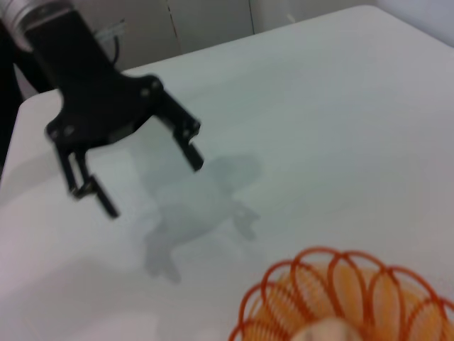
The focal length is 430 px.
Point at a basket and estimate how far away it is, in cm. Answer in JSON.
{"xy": [388, 302], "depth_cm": 27.9}
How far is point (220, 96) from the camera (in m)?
0.59
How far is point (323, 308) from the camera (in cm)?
28.6
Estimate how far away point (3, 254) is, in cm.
41.7
